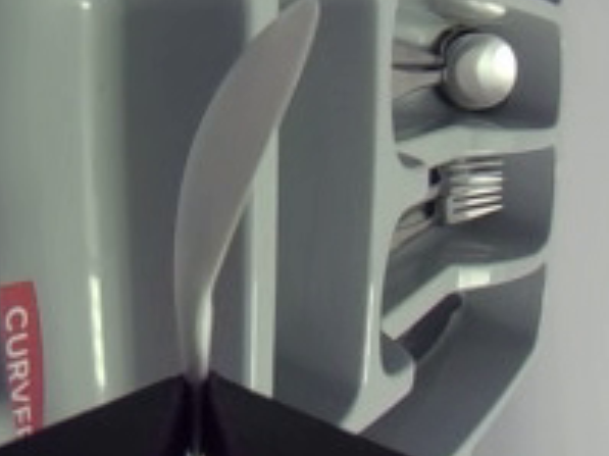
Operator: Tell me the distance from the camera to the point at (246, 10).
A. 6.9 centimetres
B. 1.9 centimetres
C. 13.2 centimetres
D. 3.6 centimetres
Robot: C
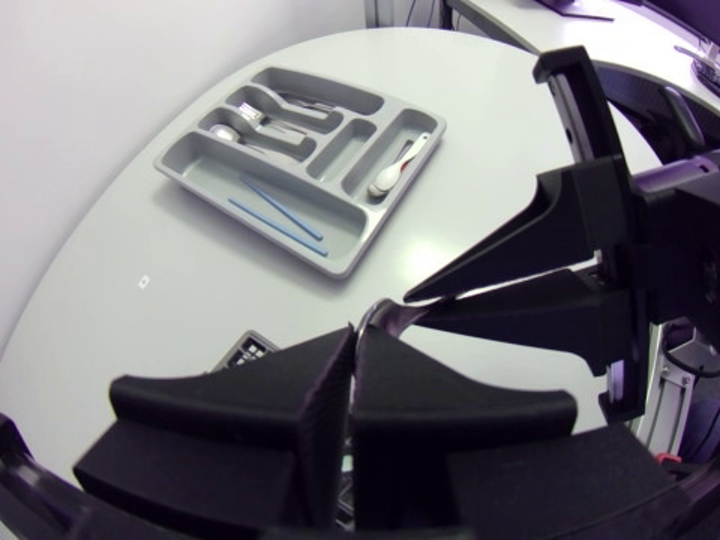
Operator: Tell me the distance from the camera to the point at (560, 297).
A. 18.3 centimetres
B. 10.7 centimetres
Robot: B
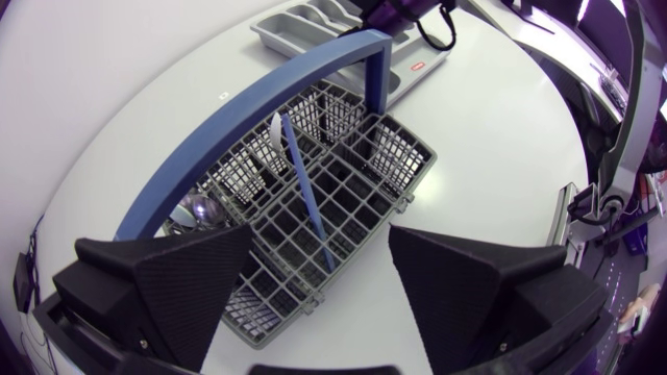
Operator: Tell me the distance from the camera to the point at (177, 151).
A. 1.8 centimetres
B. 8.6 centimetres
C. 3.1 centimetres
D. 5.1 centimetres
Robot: B
